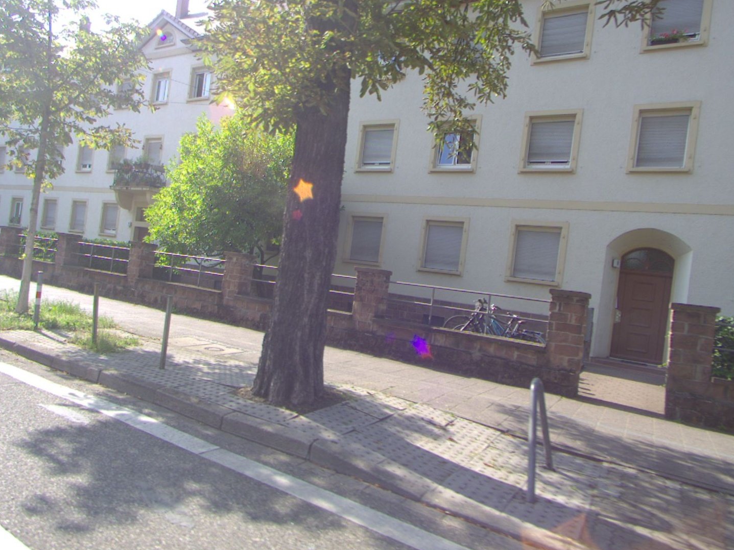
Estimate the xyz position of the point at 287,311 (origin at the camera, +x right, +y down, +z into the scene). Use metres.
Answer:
(-0.82, 0.36, 5.13)

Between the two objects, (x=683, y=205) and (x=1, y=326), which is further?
(x=683, y=205)

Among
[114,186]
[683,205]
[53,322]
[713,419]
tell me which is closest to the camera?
[713,419]

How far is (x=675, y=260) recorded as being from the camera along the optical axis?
13166 millimetres

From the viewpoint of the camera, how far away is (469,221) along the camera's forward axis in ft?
49.9

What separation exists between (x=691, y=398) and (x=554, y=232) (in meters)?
7.54

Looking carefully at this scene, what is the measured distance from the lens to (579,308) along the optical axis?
8009mm

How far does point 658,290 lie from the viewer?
44.1 ft

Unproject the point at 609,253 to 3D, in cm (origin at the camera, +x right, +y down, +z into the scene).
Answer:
(629, -53, 1347)

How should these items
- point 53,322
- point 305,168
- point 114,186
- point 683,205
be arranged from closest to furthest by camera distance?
1. point 305,168
2. point 53,322
3. point 683,205
4. point 114,186

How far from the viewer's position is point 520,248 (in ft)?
47.9

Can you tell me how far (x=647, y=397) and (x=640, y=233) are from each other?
558cm

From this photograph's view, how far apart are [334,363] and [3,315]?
575cm

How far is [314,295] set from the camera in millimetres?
5132

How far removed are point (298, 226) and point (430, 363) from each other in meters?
4.74

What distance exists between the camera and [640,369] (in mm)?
12831

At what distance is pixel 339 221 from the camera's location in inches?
212

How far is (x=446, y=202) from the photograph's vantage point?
51.1 ft

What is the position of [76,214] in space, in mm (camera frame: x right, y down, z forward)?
(-15150, -3058, 25540)

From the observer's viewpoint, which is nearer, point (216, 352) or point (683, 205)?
point (216, 352)

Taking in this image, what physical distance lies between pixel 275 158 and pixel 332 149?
34.1ft

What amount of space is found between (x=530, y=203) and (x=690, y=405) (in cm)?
809

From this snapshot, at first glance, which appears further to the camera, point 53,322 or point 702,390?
point 53,322
